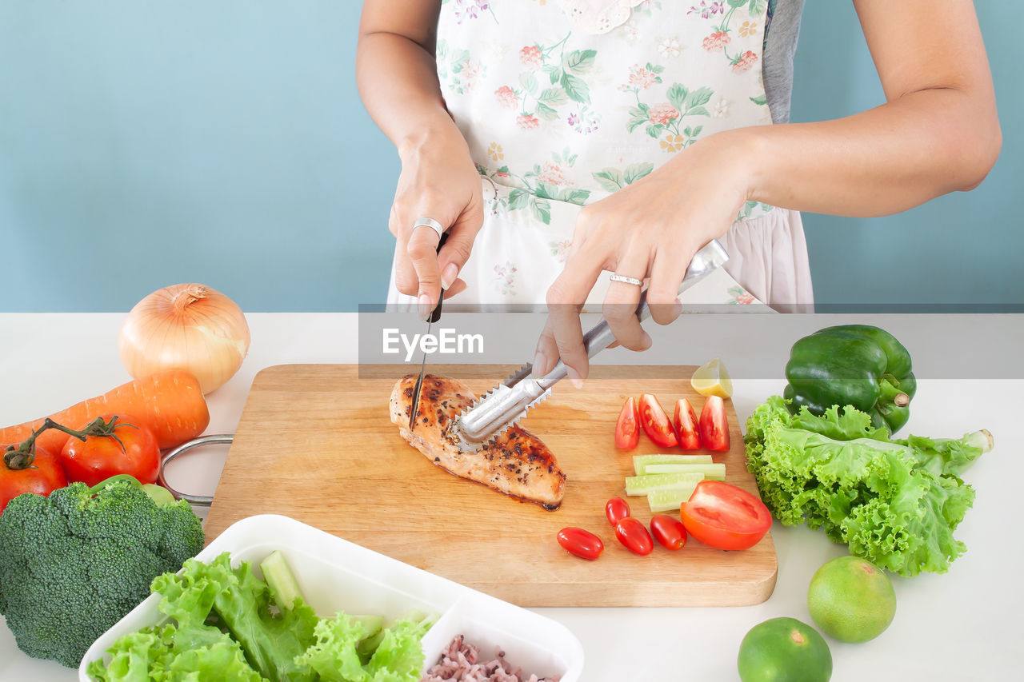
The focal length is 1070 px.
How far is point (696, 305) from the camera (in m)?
0.844
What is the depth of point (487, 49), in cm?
75.9
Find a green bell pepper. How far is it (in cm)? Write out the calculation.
Position in the image: (852, 374)
Edges: (789, 361), (917, 386)
Span in pixels = √((917 − 789)² + (386 − 361)²) = 130 px
Real span ≈ 8.3 cm
Distance from the camera = focal length × real span ÷ span in pixels = 1070 × 8.3 ÷ 130 = 68.3 cm
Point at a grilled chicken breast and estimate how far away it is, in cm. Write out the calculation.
Position in the image: (485, 464)
Edges: (392, 390), (562, 495)
Span in pixels = √((562 − 392)² + (495 − 390)²) = 200 px
Real span ≈ 12.6 cm
Distance from the camera = focal length × real span ÷ span in pixels = 1070 × 12.6 ÷ 200 = 67.4 cm
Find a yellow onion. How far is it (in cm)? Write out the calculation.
Position in the image: (186, 335)
Edges: (121, 333), (248, 337)
Span in pixels = √((248 − 121)² + (337 − 333)²) = 127 px
Real span ≈ 8.7 cm
Distance from the camera = focal length × real span ÷ span in pixels = 1070 × 8.7 ÷ 127 = 73.3 cm
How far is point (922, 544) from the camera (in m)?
0.591
